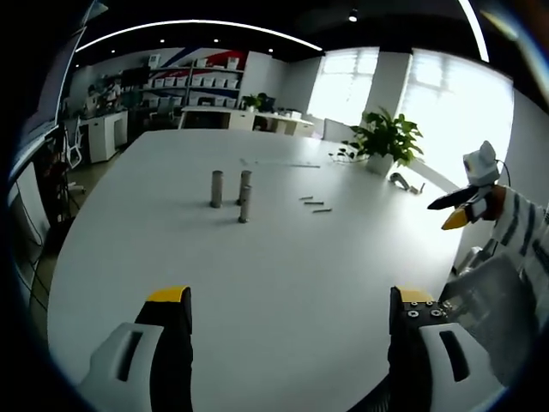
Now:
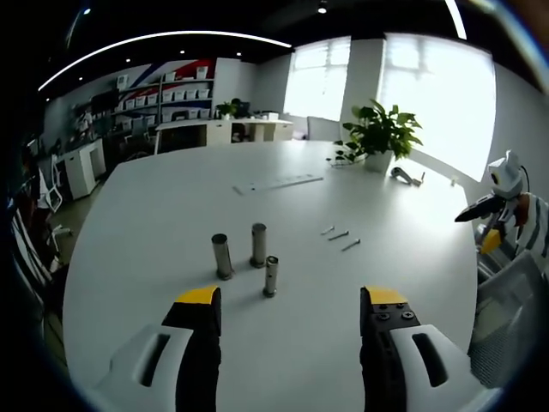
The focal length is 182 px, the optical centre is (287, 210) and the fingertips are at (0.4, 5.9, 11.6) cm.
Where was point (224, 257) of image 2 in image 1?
[217, 188]
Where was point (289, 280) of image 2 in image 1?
[262, 218]
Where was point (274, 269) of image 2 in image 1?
[248, 195]
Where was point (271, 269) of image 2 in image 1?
[245, 193]
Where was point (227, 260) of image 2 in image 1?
[219, 191]
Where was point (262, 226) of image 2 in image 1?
[249, 172]
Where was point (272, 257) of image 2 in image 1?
[248, 187]
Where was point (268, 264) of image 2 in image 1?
[244, 189]
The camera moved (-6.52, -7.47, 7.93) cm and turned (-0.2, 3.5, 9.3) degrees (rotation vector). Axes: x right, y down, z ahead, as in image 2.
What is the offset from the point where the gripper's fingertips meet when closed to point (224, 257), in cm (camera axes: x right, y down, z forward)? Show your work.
Same point in image 1: (217, 188)
Lens distortion: too large to triangulate
Estimated depth ≈ 20.8 cm
Right of the camera ≈ -7.7 cm
Down from the camera ≈ 5.9 cm
Offset = (right, down, depth) - fingertips = (-7.7, 5.9, 20.8) - (0.4, 5.9, 11.6) = (-8.1, 0.0, 9.2) cm
Would closing now pinch that exact spot? no
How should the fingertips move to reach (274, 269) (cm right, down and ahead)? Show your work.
Same point in image 1: (248, 195)
Lens distortion: small
Without the rotation = (248, 195) rotated by (0.2, -3.5, -9.3) degrees = (234, 202)
Shift in y = 202 - 269 = -67 px
Pixels from centre = 202 - 210 = -8 px
Depth = (focal length * move down - pixels from centre * move ahead) / shift = (182 * (-7.47) - (-8) * 7.93) / (-67) = (-1359.54 - (-63.44)) / (-67) = -1296.1 / (-67) = 19.3 cm
Right of the camera ≈ -1.4 cm
Down from the camera ≈ 6.6 cm
Offset = (right, down, depth) - fingertips = (-1.4, 6.6, 19.3) - (0.4, 5.9, 11.6) = (-1.8, 0.7, 7.7) cm
Would closing now pinch that exact spot? no
